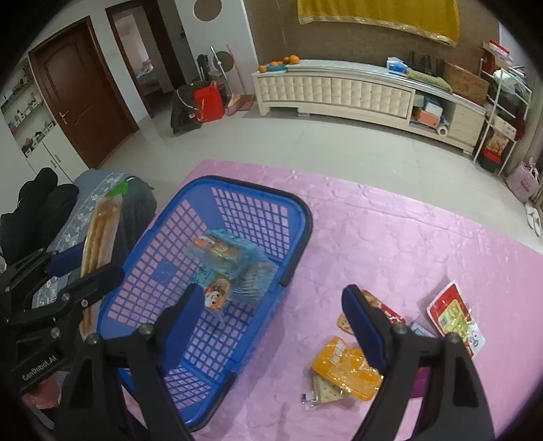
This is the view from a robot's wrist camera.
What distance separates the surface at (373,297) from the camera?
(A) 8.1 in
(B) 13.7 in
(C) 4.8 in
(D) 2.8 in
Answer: (A)
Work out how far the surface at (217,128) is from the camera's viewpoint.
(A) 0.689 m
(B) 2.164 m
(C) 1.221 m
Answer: (C)
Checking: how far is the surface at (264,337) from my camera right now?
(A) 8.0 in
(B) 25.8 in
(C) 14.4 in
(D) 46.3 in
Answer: (A)
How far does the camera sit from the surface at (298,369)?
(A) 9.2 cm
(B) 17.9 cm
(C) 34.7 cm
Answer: (B)
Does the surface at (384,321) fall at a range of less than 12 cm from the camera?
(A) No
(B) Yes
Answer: (B)
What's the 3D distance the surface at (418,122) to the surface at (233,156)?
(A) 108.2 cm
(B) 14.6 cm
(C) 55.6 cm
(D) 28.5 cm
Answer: (A)
